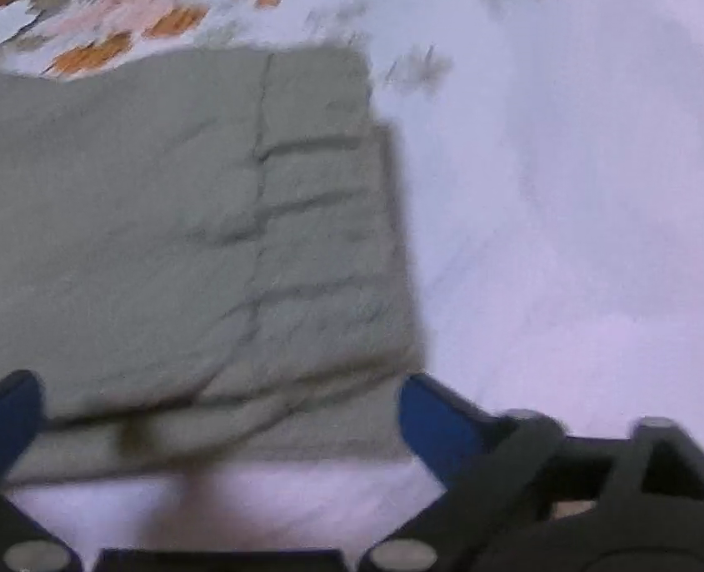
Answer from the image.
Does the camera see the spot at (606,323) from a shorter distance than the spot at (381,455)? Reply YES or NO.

NO.

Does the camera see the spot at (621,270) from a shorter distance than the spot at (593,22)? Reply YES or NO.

YES.

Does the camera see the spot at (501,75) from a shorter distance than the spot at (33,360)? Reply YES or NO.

NO.

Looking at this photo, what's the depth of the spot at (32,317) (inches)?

8.1 inches.

